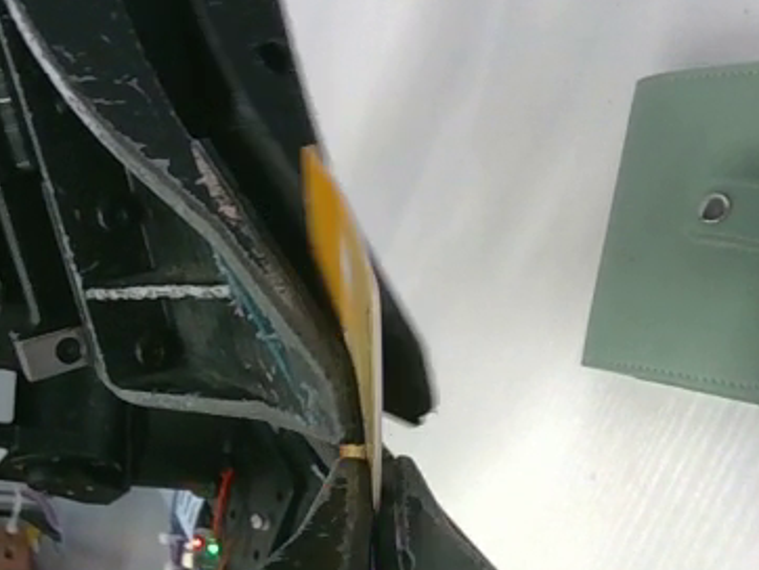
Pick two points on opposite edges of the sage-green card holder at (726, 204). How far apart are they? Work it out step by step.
Real span ≈ 10.5 cm
Edges: (692, 388), (758, 63)
Span in pixels = √((758 - 692)² + (388 - 63)²) = 332 px
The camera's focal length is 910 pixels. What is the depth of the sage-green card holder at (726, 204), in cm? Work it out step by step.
Distance from the camera = focal length · real span / span in pixels = 910 · 10.5 / 332 = 28.8 cm
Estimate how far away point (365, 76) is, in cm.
51.5
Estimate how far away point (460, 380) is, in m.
0.405
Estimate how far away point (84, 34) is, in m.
0.167
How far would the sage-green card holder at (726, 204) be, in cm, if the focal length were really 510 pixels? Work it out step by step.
Distance from the camera = focal length · real span / span in pixels = 510 · 10.5 / 332 = 16.1 cm
